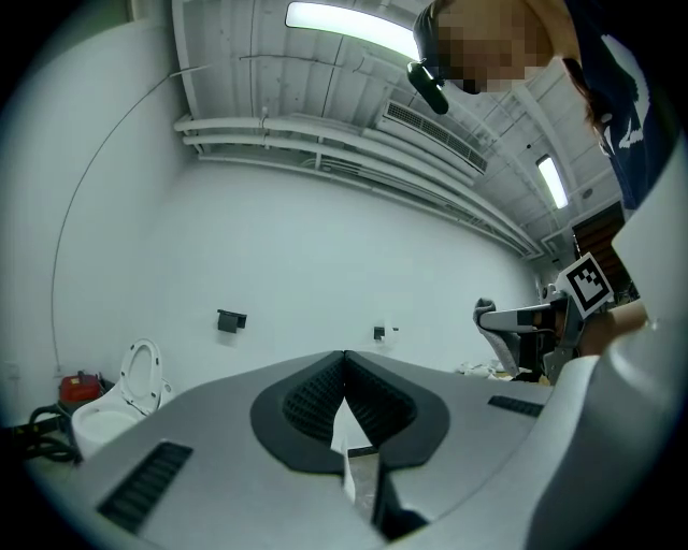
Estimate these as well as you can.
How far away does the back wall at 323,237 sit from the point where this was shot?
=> 149 cm
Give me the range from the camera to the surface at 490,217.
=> 200 cm
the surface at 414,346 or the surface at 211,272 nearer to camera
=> the surface at 211,272
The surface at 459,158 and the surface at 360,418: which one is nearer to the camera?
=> the surface at 360,418
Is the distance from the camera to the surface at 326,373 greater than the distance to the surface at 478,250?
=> no
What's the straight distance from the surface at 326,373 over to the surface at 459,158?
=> 228 cm
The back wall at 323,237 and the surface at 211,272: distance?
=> 102 cm
